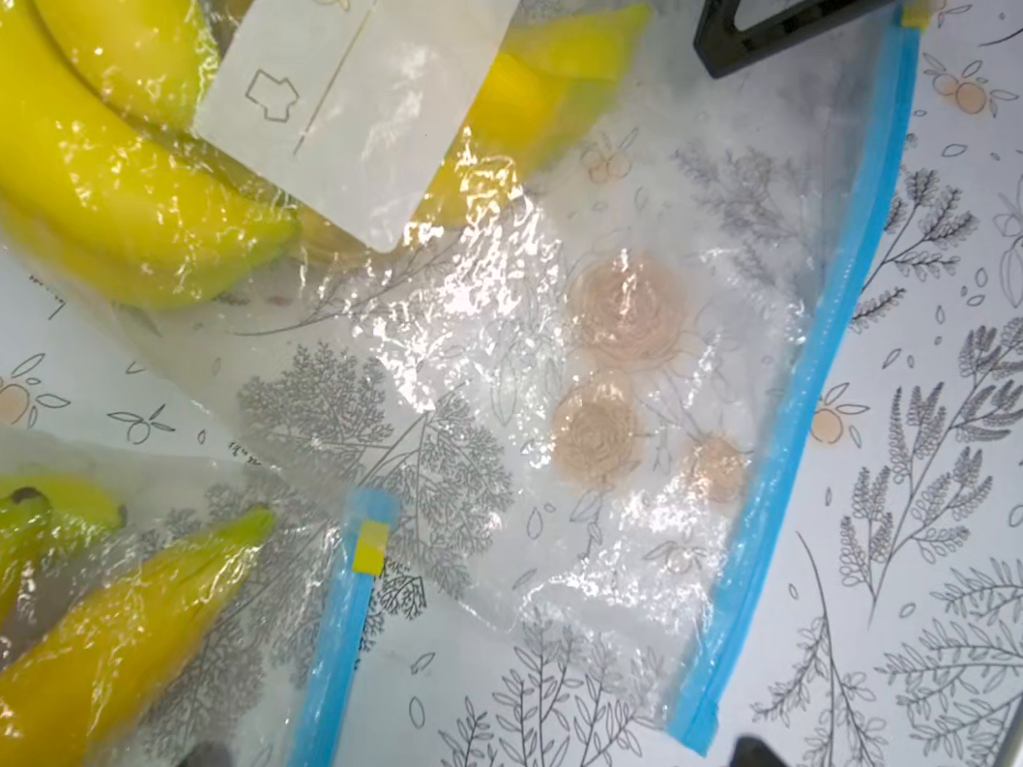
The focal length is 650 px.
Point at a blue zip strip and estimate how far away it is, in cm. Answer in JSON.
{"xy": [758, 529], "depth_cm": 19.8}
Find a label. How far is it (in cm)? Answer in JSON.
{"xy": [377, 21], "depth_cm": 15.9}
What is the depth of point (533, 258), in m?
0.221
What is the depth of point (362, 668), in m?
0.186
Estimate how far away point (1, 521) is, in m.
0.156
